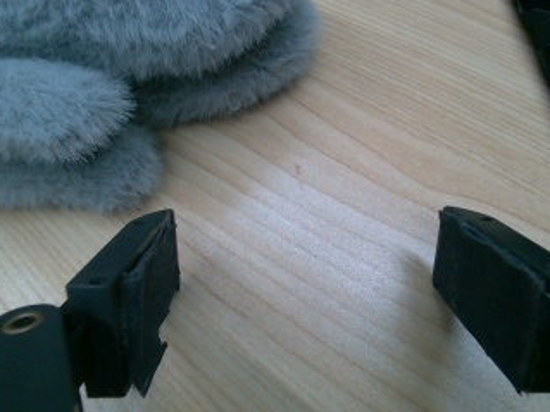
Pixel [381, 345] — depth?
~9.7 cm

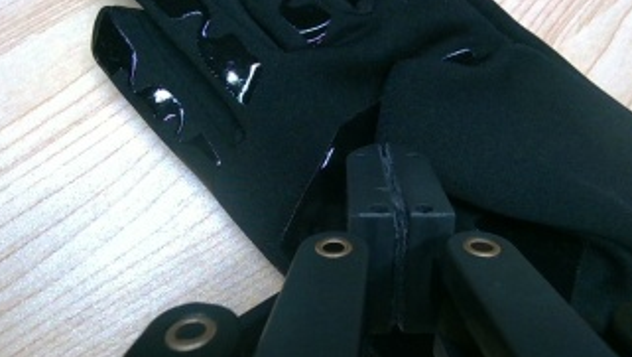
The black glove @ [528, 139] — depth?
~10.8 cm

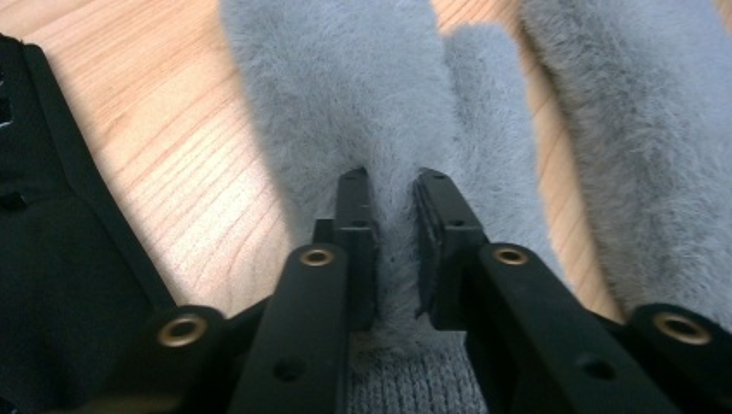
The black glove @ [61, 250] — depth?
~11.1 cm

